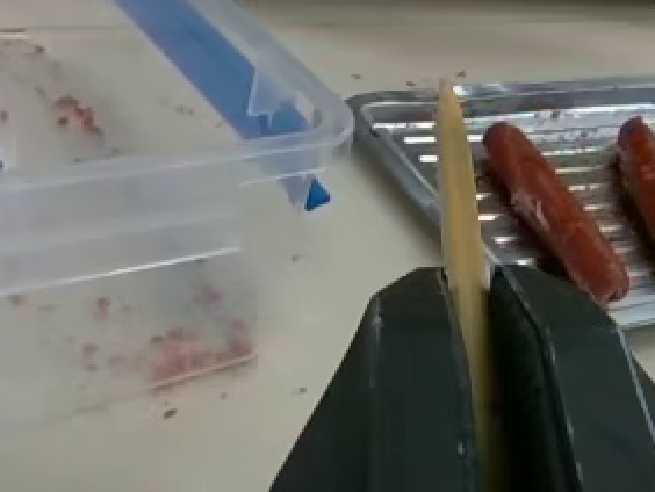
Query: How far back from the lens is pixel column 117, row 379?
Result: 20.9 cm from the camera.
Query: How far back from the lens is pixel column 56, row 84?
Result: 31.7 cm from the camera.
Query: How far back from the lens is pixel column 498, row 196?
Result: 31.0 cm from the camera.
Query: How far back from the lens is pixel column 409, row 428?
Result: 6.6 cm from the camera.
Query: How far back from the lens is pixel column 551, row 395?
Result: 6.9 cm from the camera.
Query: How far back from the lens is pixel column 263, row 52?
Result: 22.2 cm from the camera.
